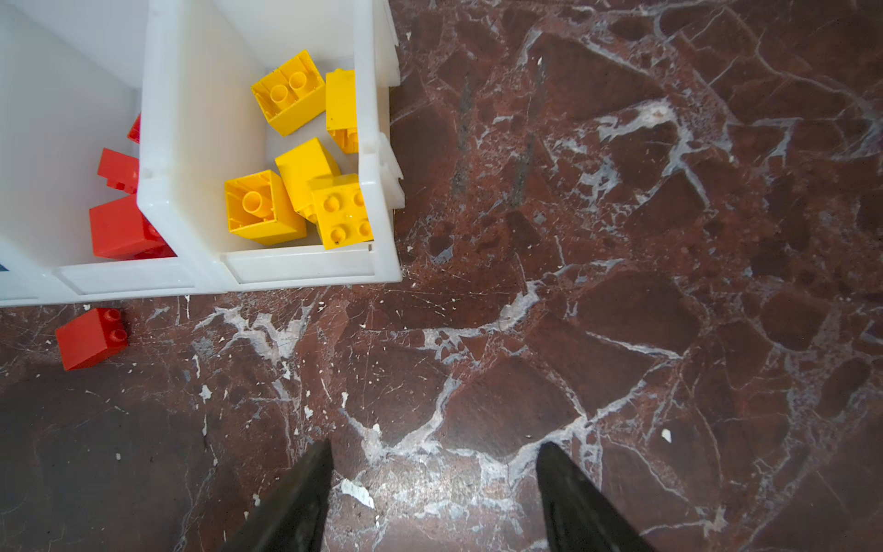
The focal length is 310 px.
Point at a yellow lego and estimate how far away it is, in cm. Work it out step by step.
Position in the image: (289, 93)
Opposite edges: (264, 113), (321, 76)
Apparent span = sqrt((321 - 264)^2 + (113 - 76)^2) = 68 px
Physical span: about 4.8 cm
Depth = focal length * physical span / apparent span = 310 * 4.8 / 68 = 21.9 cm
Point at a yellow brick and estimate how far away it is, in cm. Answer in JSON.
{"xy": [341, 125], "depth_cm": 20.4}
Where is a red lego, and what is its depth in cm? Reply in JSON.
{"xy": [93, 338], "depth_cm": 23.2}
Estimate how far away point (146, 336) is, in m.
0.245
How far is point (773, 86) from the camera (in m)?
0.207
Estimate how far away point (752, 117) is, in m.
0.207
